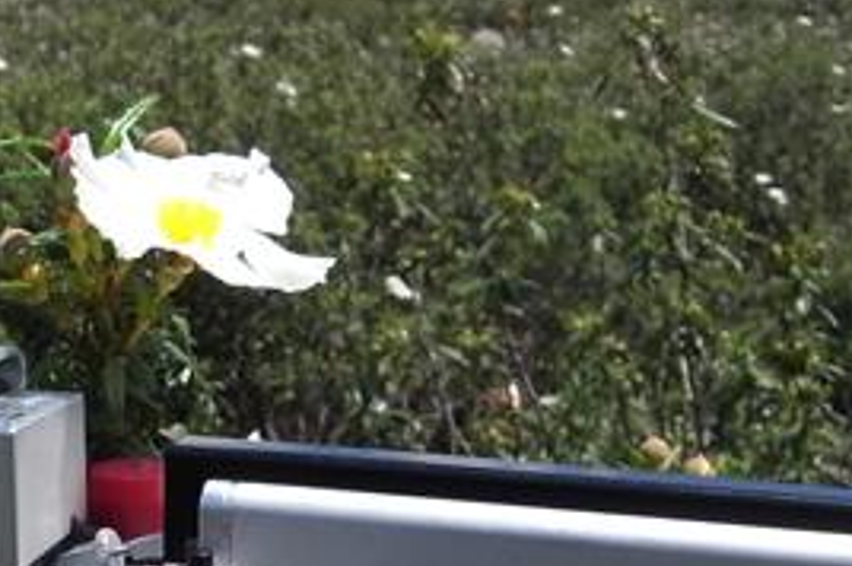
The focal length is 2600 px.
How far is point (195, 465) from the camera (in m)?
0.555
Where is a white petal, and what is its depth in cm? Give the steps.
Location: (259, 262)
Edges: (185, 249), (325, 275)
Apparent span = √((325 - 185)² + (275 - 249)²) = 142 px
Actual span ≈ 3.2 cm
Distance = focal length × actual span / apparent span = 2600 × 3.2 / 142 = 58.6 cm
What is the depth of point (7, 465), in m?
0.537
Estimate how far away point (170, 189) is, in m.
0.581
